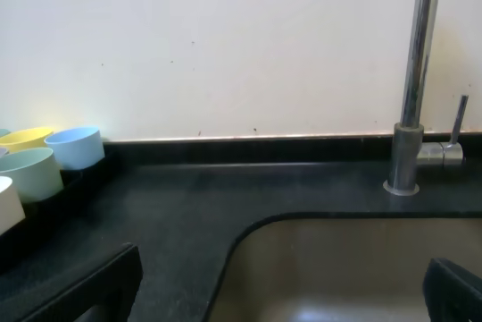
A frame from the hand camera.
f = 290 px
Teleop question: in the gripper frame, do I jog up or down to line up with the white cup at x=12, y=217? down
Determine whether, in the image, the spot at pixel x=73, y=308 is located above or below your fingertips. below
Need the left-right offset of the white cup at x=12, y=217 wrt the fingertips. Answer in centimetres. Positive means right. -31.6
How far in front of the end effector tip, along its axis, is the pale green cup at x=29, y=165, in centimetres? 25.8
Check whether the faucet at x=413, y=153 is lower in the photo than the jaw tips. no
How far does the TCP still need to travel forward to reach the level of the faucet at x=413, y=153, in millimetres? 262
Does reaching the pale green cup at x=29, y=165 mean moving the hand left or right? left
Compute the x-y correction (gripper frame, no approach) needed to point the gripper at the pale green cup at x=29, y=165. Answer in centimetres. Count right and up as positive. -33.7, -10.6
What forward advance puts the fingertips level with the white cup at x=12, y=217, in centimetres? 19.1
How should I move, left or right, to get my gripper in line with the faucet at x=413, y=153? right
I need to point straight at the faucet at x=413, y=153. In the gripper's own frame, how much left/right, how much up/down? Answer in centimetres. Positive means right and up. 16.0, -8.6
